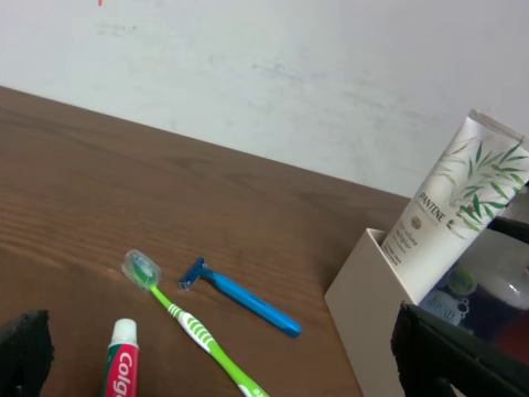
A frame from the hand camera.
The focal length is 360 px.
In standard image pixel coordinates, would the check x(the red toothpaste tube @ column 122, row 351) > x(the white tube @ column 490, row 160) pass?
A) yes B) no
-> B)
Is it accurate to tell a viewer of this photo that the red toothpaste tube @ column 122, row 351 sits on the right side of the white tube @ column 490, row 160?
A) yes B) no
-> B)
